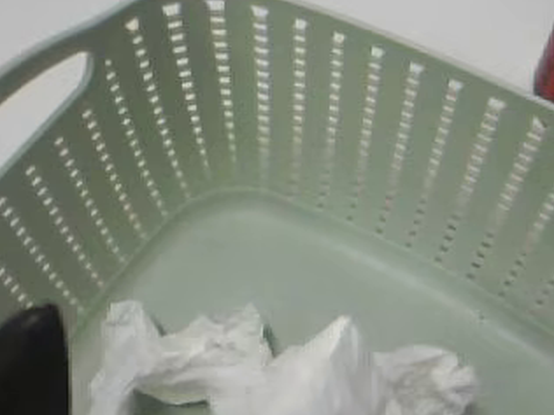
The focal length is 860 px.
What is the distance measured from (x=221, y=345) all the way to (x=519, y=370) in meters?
0.091

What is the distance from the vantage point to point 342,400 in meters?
0.233

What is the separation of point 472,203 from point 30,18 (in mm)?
195

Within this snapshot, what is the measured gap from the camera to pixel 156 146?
260 millimetres

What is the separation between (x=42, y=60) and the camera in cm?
21.3

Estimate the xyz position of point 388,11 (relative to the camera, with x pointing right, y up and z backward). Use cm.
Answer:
(4.5, 8.0, -34.5)

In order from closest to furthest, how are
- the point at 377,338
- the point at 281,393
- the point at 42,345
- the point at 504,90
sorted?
1. the point at 42,345
2. the point at 504,90
3. the point at 281,393
4. the point at 377,338

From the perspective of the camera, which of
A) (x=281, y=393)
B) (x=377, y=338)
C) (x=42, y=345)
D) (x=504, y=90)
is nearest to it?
(x=42, y=345)

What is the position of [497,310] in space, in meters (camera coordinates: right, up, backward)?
(0.069, -0.032, -0.271)

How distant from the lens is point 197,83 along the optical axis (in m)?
0.253

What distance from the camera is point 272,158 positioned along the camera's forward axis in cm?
27.5

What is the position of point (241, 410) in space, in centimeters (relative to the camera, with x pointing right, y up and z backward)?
(-1.0, -5.6, -24.4)

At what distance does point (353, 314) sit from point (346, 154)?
0.052 metres

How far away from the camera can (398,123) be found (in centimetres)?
23.7

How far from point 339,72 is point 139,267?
0.096m

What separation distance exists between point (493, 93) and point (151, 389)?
129 millimetres

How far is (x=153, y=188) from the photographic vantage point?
0.891ft

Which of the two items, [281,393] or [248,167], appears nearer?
[281,393]

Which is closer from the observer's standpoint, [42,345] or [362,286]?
[42,345]

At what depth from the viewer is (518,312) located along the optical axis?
0.879ft

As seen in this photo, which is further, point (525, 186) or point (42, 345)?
point (525, 186)

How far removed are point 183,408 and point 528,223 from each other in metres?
0.115

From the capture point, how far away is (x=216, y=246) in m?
0.286
